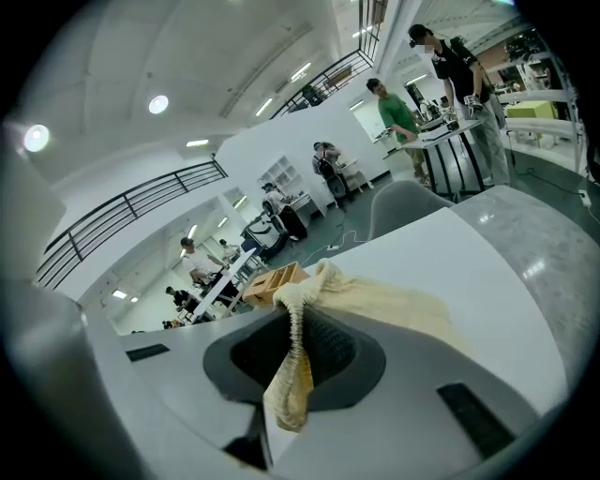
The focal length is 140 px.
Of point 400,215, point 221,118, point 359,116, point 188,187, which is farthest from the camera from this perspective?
point 221,118

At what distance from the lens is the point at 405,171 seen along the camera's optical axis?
2.511 m

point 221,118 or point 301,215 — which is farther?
point 221,118

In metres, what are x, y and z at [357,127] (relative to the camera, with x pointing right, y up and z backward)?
(1.352, 2.567, -2.668)

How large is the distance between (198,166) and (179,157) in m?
0.788

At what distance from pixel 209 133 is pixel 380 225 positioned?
677.1 cm

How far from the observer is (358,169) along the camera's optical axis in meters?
2.863

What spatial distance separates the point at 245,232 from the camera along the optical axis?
3603 millimetres

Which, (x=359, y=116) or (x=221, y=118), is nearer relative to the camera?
(x=359, y=116)

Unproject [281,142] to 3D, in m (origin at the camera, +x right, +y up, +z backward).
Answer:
(-0.466, 2.476, -3.263)

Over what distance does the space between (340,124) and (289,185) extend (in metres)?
2.045

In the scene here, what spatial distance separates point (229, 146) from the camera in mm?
3673

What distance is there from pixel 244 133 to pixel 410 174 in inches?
168.25

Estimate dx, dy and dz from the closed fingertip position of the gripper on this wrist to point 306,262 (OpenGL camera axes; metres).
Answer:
(0.116, -0.387, -2.261)

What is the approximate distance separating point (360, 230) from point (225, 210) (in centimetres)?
375.1

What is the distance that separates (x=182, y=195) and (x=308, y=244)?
343.2 cm

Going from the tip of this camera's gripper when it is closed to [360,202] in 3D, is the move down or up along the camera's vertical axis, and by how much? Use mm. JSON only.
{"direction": "up", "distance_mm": 774}

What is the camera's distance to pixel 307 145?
318.1 centimetres

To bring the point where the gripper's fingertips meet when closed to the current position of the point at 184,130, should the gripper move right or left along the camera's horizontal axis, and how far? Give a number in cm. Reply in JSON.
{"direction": "left", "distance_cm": 410.4}

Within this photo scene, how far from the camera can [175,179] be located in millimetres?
3042

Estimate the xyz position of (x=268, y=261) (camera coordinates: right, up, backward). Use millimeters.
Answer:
(-827, -642, -3685)

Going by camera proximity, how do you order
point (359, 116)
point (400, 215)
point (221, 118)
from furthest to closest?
point (221, 118)
point (359, 116)
point (400, 215)

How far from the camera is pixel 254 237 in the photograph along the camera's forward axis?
11.710 ft

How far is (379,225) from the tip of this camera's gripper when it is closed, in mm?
702

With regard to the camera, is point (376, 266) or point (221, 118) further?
point (221, 118)

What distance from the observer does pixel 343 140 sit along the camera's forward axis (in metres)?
2.916

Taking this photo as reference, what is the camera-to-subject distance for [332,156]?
291.4 cm
